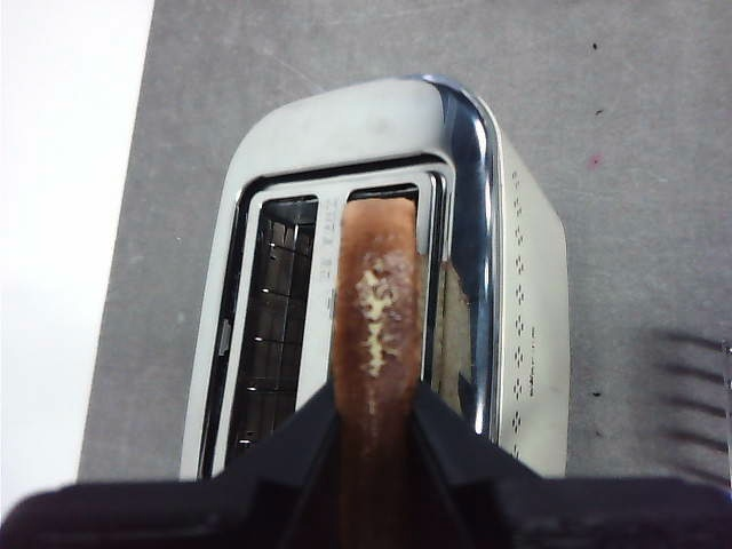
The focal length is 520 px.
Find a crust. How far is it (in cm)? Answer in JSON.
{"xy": [378, 309], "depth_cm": 10.0}
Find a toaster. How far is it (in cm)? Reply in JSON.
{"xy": [342, 125], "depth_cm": 25.5}
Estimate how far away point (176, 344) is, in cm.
54.4
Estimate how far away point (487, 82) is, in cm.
42.3
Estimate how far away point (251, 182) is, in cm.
28.1
